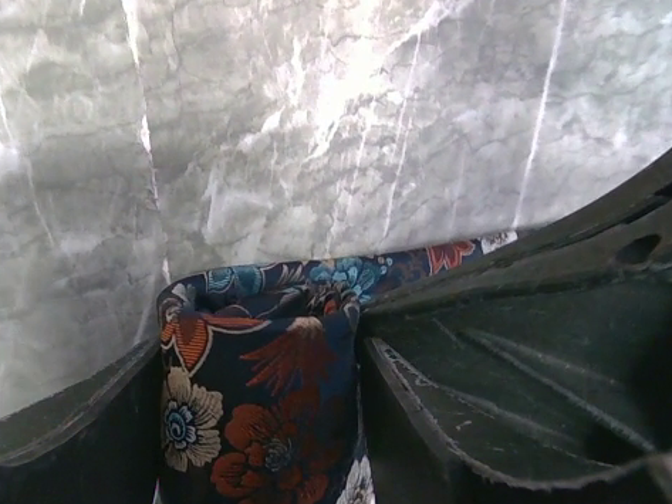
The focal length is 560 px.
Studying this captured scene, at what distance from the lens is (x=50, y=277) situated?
0.465 ft

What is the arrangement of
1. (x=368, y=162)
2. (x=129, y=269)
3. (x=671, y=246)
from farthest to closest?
(x=368, y=162)
(x=129, y=269)
(x=671, y=246)

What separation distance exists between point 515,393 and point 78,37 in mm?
144

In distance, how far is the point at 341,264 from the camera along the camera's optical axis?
0.194 metres

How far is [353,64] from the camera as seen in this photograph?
19.6 centimetres

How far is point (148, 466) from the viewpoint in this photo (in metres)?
0.118

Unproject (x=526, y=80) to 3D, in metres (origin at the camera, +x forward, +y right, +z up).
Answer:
(0.253, 0.082, 0.074)

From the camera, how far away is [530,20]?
0.822 ft

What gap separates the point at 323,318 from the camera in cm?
13.2

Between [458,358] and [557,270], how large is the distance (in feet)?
0.116

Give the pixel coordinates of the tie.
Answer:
(263, 464)

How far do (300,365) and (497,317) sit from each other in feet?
0.156

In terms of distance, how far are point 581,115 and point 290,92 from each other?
16.6cm

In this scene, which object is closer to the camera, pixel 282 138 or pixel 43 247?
pixel 43 247

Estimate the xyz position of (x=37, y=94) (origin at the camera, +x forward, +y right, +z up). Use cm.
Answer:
(13.7, -7.6, 4.0)

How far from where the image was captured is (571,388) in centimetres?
13.1

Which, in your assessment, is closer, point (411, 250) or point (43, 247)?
point (43, 247)

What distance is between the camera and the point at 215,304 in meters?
0.157
